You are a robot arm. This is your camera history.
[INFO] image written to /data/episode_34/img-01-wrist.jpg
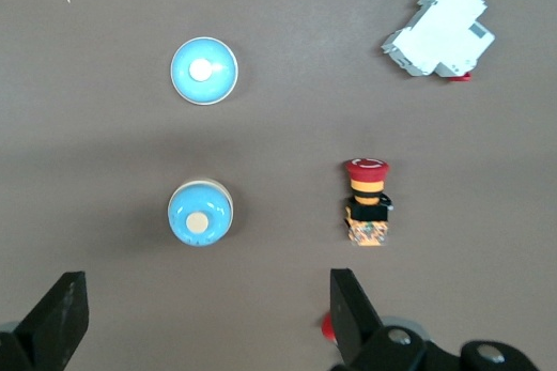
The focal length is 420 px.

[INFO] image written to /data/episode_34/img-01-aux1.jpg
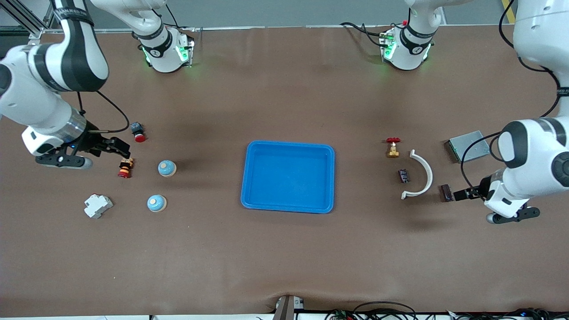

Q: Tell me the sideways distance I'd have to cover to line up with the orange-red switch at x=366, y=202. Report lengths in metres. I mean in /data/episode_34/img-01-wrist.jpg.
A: right by 0.133 meters
